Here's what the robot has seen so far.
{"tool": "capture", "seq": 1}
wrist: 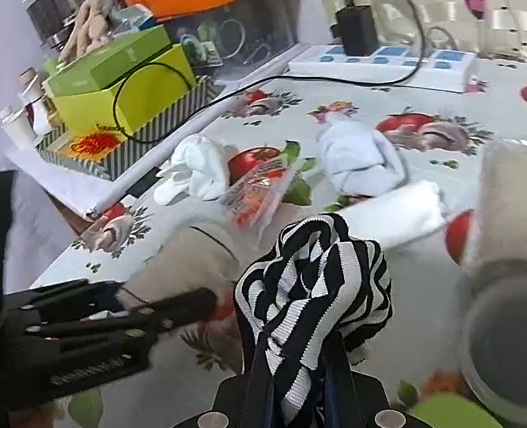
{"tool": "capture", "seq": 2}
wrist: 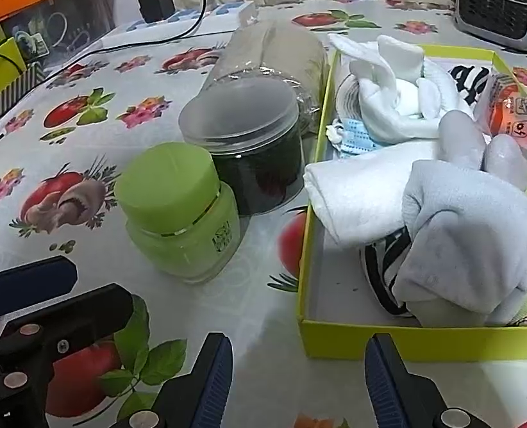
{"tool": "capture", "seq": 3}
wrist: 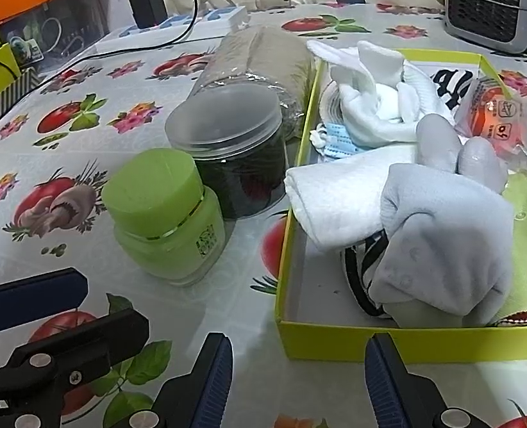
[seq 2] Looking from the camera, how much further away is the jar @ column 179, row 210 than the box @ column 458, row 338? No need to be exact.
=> The range offset of the jar @ column 179, row 210 beyond the box @ column 458, row 338 is 0.04 m.
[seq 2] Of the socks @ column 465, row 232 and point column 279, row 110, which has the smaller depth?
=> Checking the socks @ column 465, row 232 against point column 279, row 110, the one with less depth is the socks @ column 465, row 232.
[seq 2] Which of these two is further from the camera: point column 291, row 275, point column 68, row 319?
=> Of point column 291, row 275 and point column 68, row 319, the one farther from the camera is point column 291, row 275.
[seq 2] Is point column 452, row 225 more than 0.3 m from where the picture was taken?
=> No.
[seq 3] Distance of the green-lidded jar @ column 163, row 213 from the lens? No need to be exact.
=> The range from the camera to the green-lidded jar @ column 163, row 213 is 0.18 m.
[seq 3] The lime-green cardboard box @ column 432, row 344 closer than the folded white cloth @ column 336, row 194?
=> Yes.
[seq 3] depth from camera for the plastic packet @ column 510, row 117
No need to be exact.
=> The range from the camera to the plastic packet @ column 510, row 117 is 0.20 m.
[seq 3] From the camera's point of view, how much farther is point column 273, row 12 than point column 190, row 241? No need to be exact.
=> Measured from the camera, point column 273, row 12 sits behind point column 190, row 241 by 0.39 m.
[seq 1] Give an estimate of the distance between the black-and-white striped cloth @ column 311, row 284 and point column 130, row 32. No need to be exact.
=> The 3D distance between the black-and-white striped cloth @ column 311, row 284 and point column 130, row 32 comes to 0.68 m.
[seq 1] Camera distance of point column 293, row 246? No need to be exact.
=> Point column 293, row 246 has a depth from the camera of 0.12 m.
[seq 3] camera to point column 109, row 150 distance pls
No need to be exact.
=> The camera is separated from point column 109, row 150 by 0.35 m.
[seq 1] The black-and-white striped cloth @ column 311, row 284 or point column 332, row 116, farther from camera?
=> Measured from the camera, the farther of the black-and-white striped cloth @ column 311, row 284 and point column 332, row 116 is point column 332, row 116.
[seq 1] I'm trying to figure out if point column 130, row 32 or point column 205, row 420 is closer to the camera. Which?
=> From the camera's viewpoint, the closer of point column 130, row 32 and point column 205, row 420 is point column 205, row 420.
